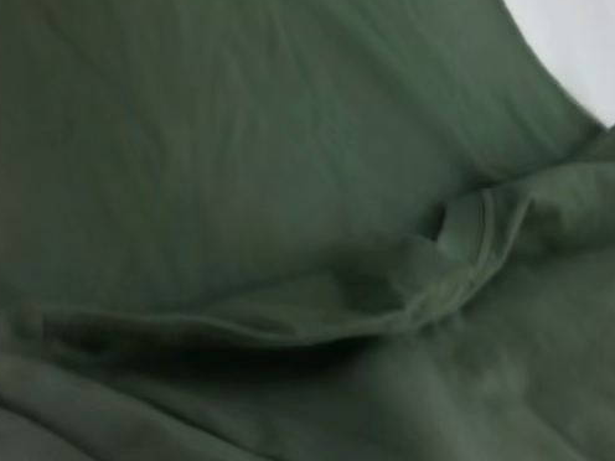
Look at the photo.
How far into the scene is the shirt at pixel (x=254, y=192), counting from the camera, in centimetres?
About 37.3 cm
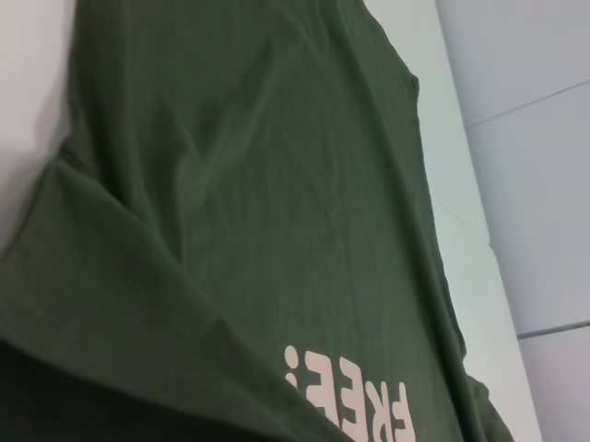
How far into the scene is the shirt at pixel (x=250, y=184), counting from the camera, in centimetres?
About 34.3 cm
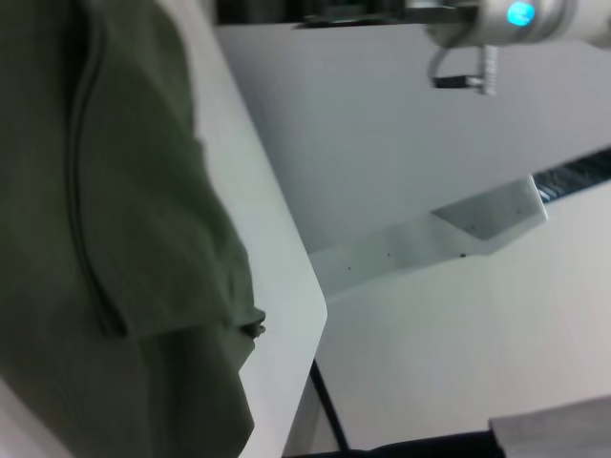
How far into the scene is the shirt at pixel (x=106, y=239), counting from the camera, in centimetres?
About 24.0 cm
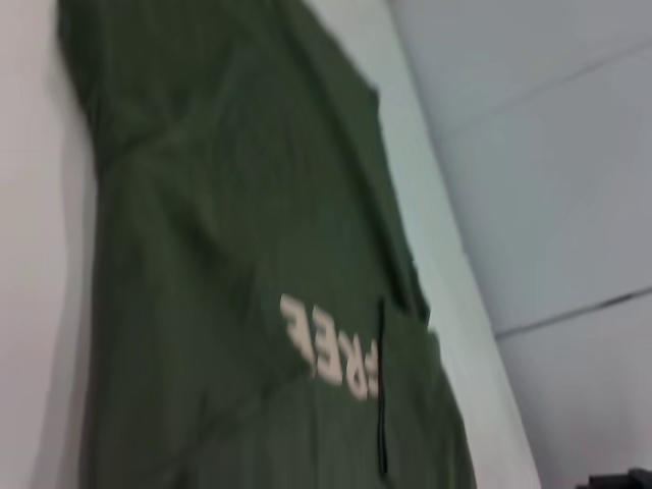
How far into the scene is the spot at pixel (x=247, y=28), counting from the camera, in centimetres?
About 54.7 cm
